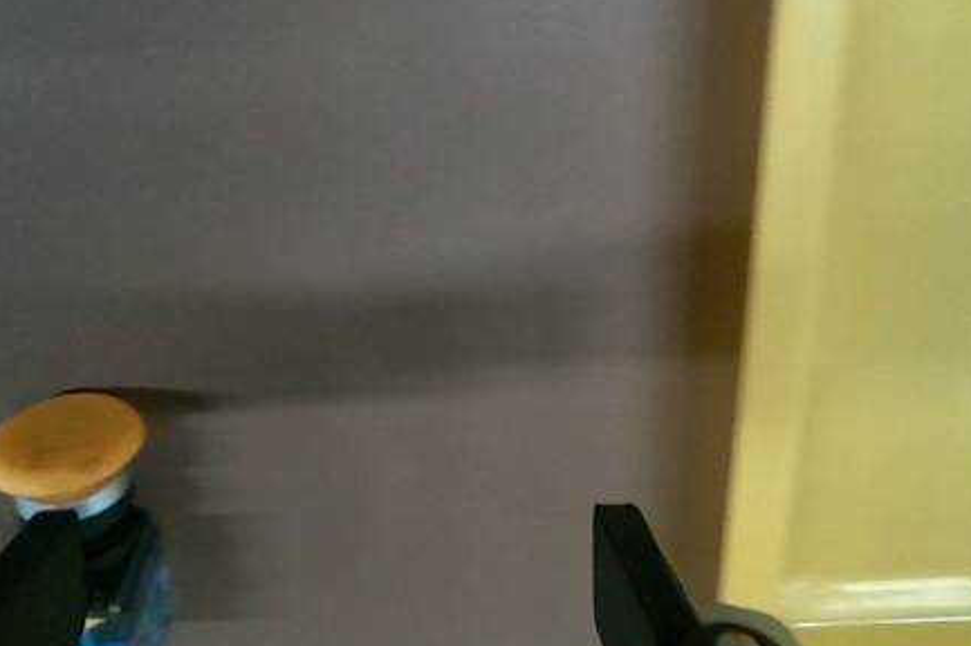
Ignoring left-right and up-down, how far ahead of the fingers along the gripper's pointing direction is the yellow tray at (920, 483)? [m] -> 0.075
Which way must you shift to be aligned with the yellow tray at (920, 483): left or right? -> right
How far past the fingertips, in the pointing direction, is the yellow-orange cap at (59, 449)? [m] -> 0.049
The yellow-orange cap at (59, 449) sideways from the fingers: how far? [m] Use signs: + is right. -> -0.071
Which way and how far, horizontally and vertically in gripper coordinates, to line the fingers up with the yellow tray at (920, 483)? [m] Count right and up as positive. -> [0.160, -0.028]
